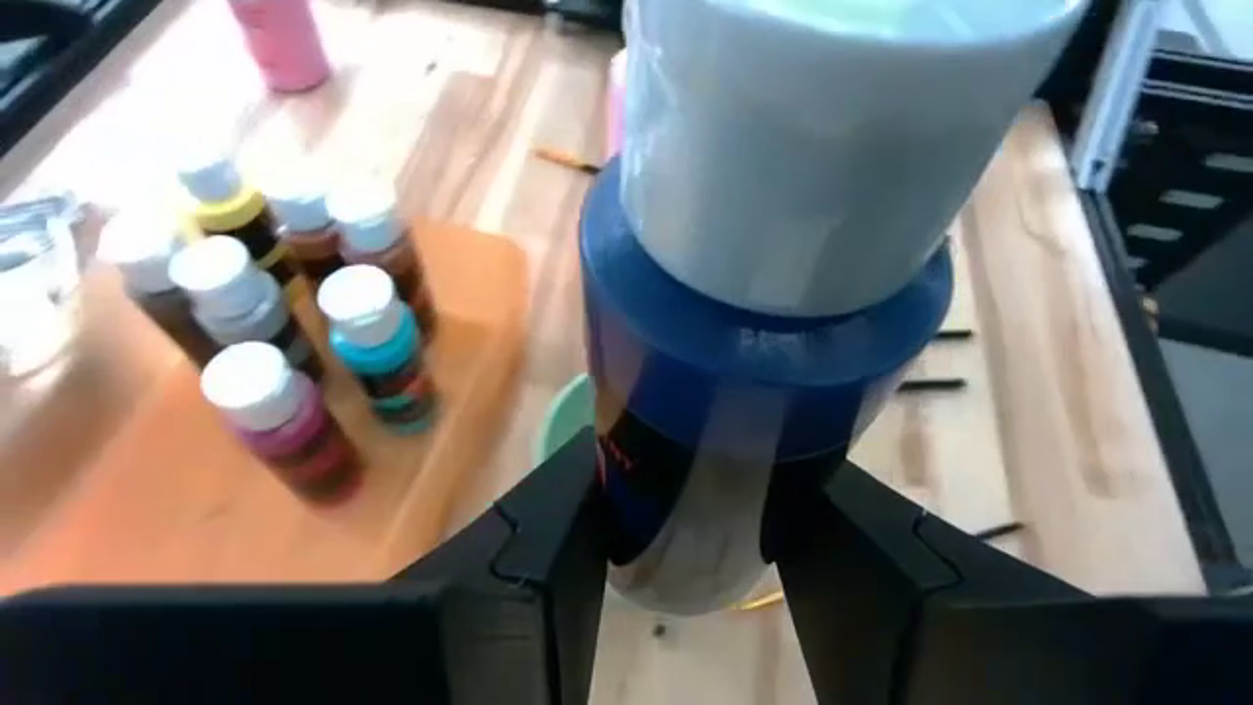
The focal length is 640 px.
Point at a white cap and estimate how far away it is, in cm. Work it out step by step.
Location: (249, 388)
Edge pixels: (221, 353), (287, 419)
Size in the image = √((287 - 221)² + (419 - 353)²) = 93 px
True size ≈ 3.3 cm
Distance from the camera = focal length · true size / size in the image = 640 · 3.3 / 93 = 22.7 cm
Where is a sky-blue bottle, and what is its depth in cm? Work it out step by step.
Location: (376, 341)
Edge pixels: (343, 361), (420, 338)
Size in the image = √((420 - 343)² + (361 - 338)²) = 80 px
True size ≈ 3.3 cm
Distance from the camera = focal length · true size / size in the image = 640 · 3.3 / 80 = 26.4 cm
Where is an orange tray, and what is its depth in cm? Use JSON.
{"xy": [181, 512], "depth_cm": 29.7}
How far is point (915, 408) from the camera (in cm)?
36.1
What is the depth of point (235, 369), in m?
0.228
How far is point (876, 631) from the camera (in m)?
0.068
